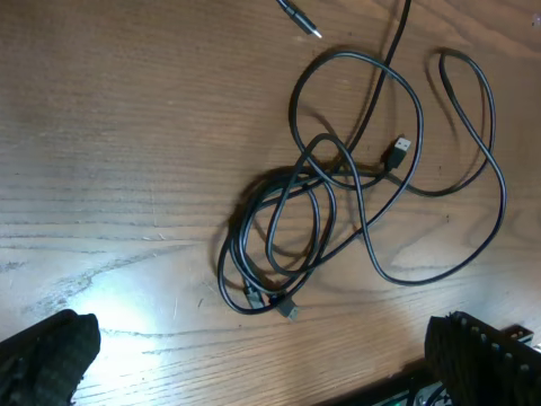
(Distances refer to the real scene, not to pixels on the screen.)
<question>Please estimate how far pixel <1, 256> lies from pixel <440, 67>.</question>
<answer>Approximately 382 mm</answer>
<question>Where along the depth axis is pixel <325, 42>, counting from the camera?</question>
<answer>Approximately 280 mm</answer>
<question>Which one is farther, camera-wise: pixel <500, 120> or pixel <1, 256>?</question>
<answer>Pixel <500, 120></answer>
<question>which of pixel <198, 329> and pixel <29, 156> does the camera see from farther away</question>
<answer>Pixel <198, 329></answer>
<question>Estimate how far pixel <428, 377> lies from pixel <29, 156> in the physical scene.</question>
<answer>Approximately 484 mm</answer>
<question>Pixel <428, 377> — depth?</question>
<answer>Approximately 456 mm</answer>
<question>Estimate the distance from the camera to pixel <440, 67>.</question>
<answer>Approximately 348 mm</answer>
